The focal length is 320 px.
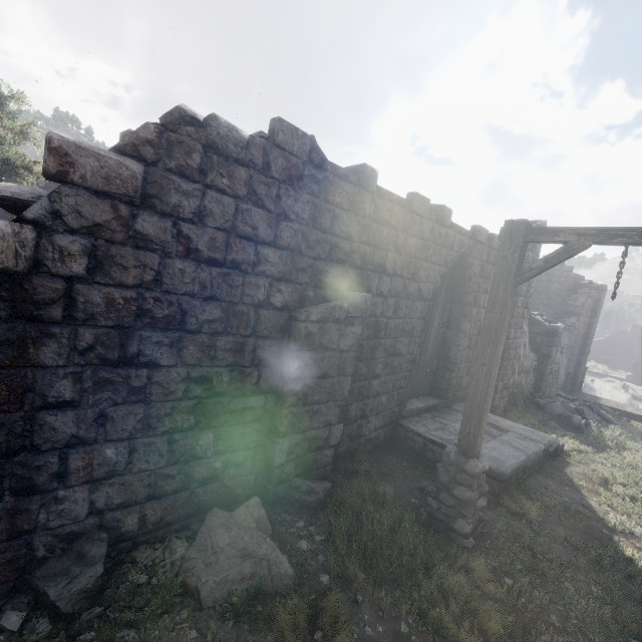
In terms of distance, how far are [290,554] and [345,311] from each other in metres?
3.34

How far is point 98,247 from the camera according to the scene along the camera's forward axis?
3.03 meters

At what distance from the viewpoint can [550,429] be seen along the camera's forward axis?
1134 cm

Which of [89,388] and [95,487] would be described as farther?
[95,487]

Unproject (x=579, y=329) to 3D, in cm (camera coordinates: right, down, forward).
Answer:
(1580, 52, 1964)

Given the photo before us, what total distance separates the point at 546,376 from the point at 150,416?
16.5m

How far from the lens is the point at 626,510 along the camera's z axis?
6684mm

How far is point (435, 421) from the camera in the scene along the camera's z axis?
794cm

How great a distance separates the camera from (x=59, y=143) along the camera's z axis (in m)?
2.70

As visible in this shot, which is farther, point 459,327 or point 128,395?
point 459,327

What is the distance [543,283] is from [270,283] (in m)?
25.0

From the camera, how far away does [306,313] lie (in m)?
4.56

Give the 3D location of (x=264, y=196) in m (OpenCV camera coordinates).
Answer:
(-0.72, -1.58, 4.07)

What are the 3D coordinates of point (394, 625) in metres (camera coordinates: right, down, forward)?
(0.79, 3.27, 3.45)

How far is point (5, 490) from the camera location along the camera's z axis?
2.91 m

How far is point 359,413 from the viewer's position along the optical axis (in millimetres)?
6332

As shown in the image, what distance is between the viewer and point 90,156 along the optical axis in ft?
9.37

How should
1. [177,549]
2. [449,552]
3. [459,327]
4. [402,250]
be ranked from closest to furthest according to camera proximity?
1. [177,549]
2. [449,552]
3. [402,250]
4. [459,327]

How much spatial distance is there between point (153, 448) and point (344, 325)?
3.04 meters

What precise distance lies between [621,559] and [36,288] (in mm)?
8302

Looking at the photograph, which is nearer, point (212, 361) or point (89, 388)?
point (89, 388)

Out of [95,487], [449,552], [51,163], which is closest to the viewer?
[51,163]

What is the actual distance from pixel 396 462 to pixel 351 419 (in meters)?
1.50
